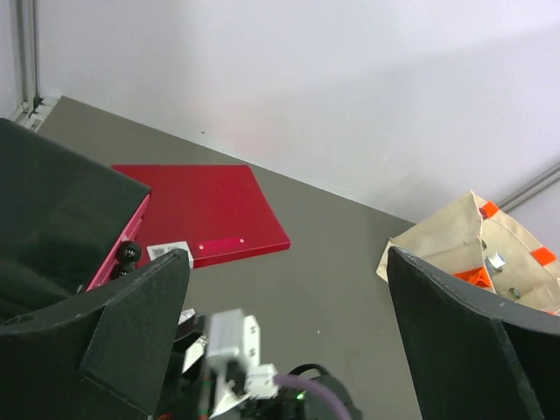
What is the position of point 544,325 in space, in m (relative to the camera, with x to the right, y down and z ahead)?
(0.049, 0.022, 0.064)

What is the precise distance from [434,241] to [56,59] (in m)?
0.858

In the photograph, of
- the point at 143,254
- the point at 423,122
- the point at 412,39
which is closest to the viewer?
the point at 143,254

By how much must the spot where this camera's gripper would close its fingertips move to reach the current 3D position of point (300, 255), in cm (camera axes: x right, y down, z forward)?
(3.5, 7.9, 60.5)

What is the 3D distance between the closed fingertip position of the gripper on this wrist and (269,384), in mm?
157

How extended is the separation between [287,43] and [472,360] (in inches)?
26.04

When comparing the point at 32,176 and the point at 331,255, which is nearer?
the point at 32,176

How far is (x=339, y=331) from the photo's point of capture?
68.4 centimetres

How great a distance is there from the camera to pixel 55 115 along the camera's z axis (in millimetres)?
664

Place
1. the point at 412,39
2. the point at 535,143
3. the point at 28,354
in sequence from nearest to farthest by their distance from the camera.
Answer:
the point at 28,354 < the point at 412,39 < the point at 535,143

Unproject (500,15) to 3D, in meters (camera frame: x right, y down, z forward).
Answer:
(0.389, -0.352, 0.610)

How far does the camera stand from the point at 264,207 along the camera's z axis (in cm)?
77.6

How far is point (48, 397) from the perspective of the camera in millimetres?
68

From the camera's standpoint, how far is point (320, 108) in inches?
29.27

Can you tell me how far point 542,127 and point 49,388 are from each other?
100.7cm

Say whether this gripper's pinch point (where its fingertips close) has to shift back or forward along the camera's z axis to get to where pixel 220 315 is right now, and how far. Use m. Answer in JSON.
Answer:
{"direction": "forward", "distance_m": 0.124}

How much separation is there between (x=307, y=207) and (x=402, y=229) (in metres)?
0.332

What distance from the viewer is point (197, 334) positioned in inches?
12.26

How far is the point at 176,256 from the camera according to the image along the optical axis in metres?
0.135

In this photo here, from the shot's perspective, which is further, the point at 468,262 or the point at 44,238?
the point at 468,262

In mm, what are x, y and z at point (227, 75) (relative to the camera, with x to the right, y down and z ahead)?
(-113, -271, 683)

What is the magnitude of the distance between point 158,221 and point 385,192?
610 millimetres

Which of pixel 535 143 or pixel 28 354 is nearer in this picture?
pixel 28 354

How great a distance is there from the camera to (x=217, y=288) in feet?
2.012

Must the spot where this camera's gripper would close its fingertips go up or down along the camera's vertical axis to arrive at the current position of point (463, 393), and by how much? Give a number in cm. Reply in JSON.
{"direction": "down", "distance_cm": 2.5}

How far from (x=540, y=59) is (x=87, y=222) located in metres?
0.846

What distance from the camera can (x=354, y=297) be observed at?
75.7cm
